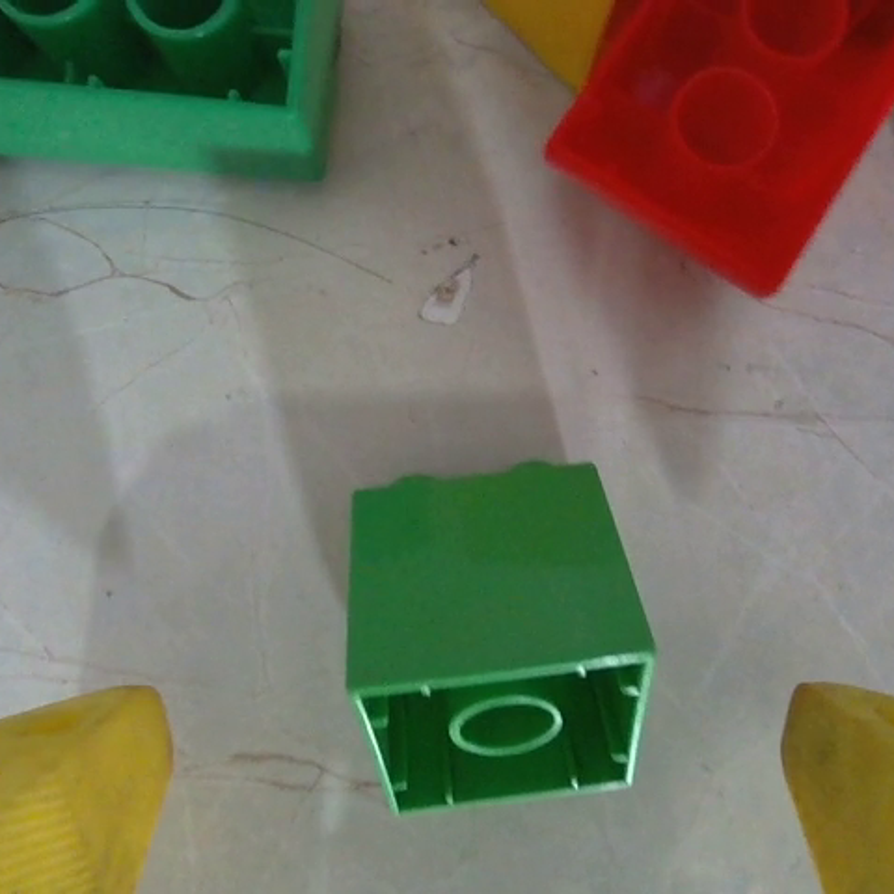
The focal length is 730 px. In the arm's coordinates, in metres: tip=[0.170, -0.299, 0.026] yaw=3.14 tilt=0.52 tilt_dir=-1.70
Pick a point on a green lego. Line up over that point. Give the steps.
Green lego: pixel (501, 650)
Going straight down, the gripper lands at: (474, 726)
Offset right in the image ≈ 0.001 m
Offset up in the image ≈ 0.013 m
Image right, in the arm's axes = (cos(yaw), sin(yaw)) = (cos(3.14), sin(3.14)) = (-1.000, 0.002)
Image up, in the arm's axes = (-sin(yaw), cos(yaw)) = (-0.002, -1.000)
Move = offset right * image right + offset up * image up = 0.001 * (-1.000, 0.002) + 0.013 * (-0.002, -1.000) = (-0.001, -0.013) m
Target = tip + move = (0.170, -0.299) + (-0.001, -0.013) = (0.169, -0.312) m
Distance to move = sqrt((-0.001)^2 + (-0.013)^2) = 0.013 m
Lined up to begin with (within 0.02 m)? 0.013 < 0.02, so yes
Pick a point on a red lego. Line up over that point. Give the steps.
Red lego: pixel (725, 116)
Going straight down, the gripper lands at: (474, 726)
Offset right in the image ≈ 0.029 m
Offset up in the image ≈ 0.074 m
Image right, in the arm's axes = (cos(yaw), sin(yaw)) = (cos(3.14), sin(3.14)) = (-1.000, 0.002)
Image up, in the arm's axes = (-sin(yaw), cos(yaw)) = (-0.002, -1.000)
Move = offset right * image right + offset up * image up = 0.029 * (-1.000, 0.002) + 0.074 * (-0.002, -1.000) = (-0.029, -0.074) m
Target = tip + move = (0.170, -0.299) + (-0.029, -0.074) = (0.141, -0.373) m
Distance to move = sqrt((-0.029)^2 + (-0.074)^2) = 0.079 m
Lined up to begin with (within 0.02 m)? 0.079 >= 0.02, so no
